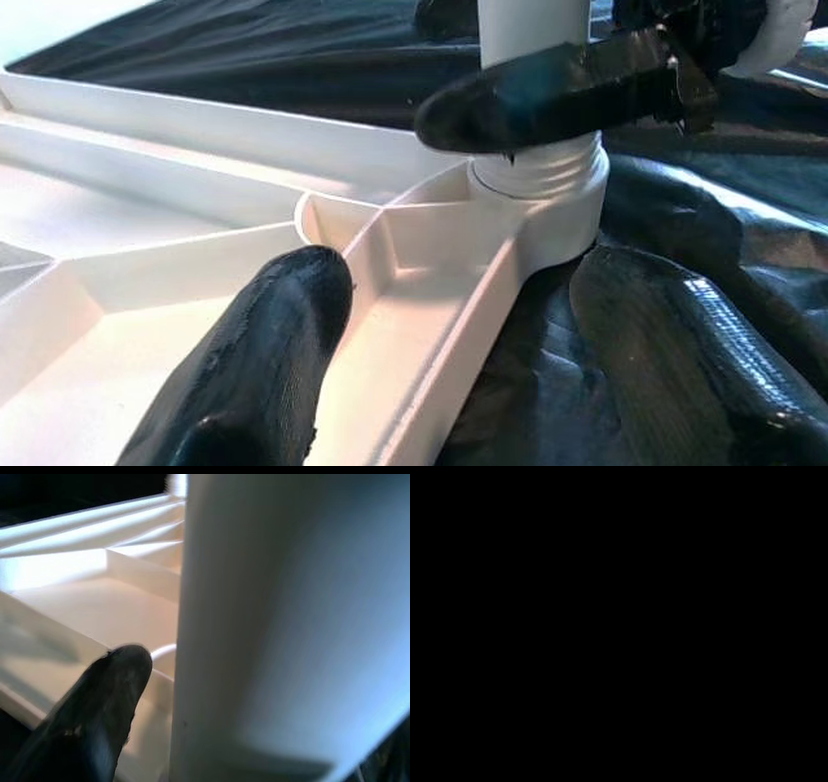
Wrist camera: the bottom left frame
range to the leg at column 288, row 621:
2in
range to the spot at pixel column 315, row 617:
2in
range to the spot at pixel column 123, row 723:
3in
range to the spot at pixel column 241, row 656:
2in
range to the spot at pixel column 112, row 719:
3in
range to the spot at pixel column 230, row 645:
2in
